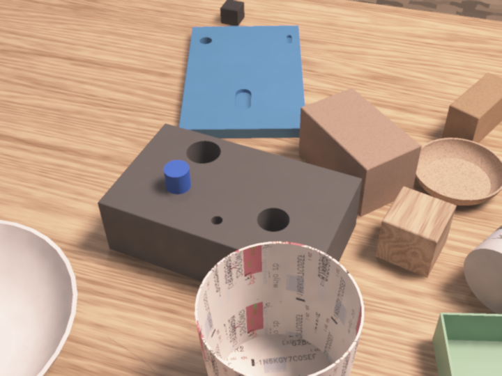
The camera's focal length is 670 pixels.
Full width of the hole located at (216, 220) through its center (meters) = 0.009
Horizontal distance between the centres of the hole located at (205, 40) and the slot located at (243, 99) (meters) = 0.123
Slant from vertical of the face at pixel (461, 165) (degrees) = 90
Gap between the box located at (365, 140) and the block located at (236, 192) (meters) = 0.010
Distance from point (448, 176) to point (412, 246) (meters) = 0.125
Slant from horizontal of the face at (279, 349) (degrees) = 0
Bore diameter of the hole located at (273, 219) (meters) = 0.025
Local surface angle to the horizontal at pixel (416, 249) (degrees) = 90
